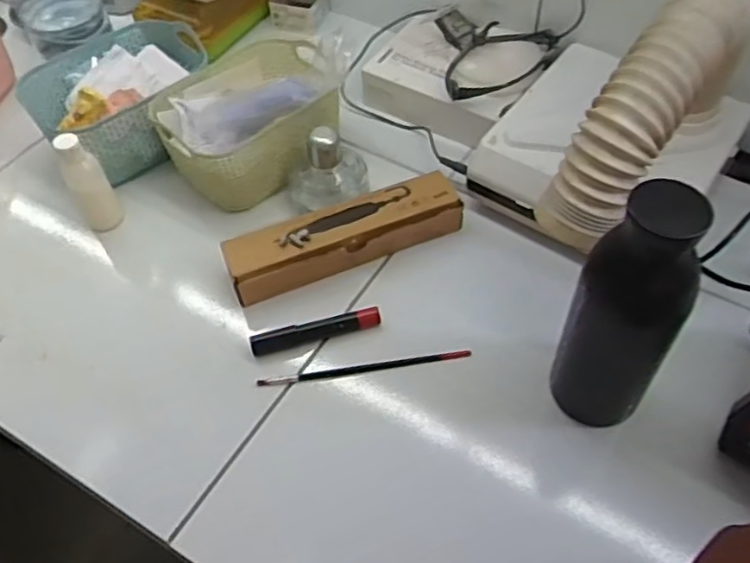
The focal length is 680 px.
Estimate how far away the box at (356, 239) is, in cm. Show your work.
Opposite edges: (229, 276), (460, 198)
True size ≈ 22.2 cm
Size in pixels = sqrt((460 - 229)^2 + (276 - 198)^2) = 244 px
Distance from the camera = focal length * true size / size in pixels = 680 * 22.2 / 244 = 61.9 cm
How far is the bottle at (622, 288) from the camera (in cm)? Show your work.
Opposite edges: (689, 185), (572, 418)
True size ≈ 17.3 cm
Size in pixels = sqrt((689 - 572)^2 + (418 - 185)^2) = 261 px
Distance from the camera = focal length * true size / size in pixels = 680 * 17.3 / 261 = 45.1 cm
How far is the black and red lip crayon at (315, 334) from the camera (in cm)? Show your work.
Opposite edges: (250, 347), (380, 314)
True size ≈ 11.2 cm
Size in pixels = sqrt((380 - 250)^2 + (347 - 314)^2) = 134 px
Distance from the camera = focal length * true size / size in pixels = 680 * 11.2 / 134 = 56.8 cm
